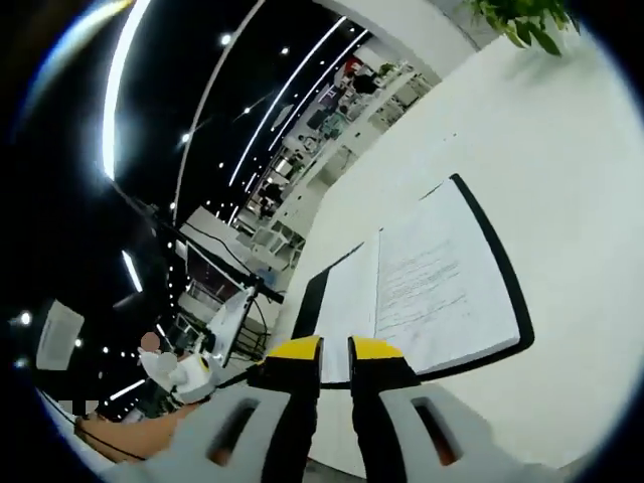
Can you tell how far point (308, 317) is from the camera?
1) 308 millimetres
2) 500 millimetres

2) 500 millimetres

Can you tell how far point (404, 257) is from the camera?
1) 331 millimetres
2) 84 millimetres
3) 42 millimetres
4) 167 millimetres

1) 331 millimetres

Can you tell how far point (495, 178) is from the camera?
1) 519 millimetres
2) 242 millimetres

2) 242 millimetres

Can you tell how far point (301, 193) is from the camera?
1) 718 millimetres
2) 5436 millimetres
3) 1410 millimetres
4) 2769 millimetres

4) 2769 millimetres

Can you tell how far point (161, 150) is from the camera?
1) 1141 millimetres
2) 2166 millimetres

2) 2166 millimetres

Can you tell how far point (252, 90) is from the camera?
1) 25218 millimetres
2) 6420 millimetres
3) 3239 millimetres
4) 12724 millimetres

3) 3239 millimetres

